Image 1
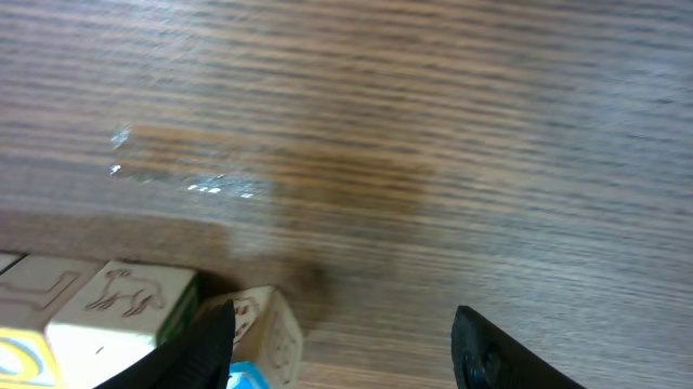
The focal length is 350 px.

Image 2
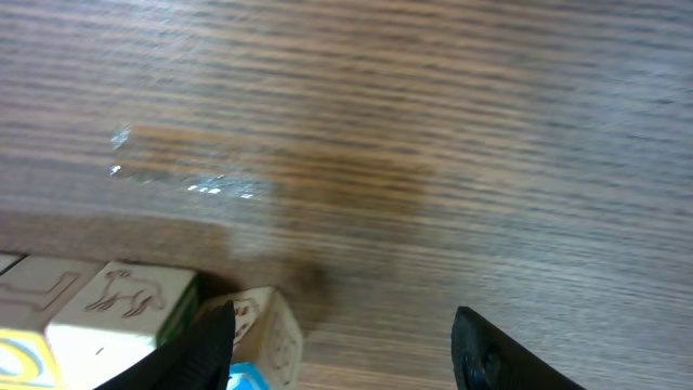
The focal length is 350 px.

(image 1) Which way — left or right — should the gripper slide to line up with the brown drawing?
Left

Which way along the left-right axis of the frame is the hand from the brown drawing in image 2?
Right

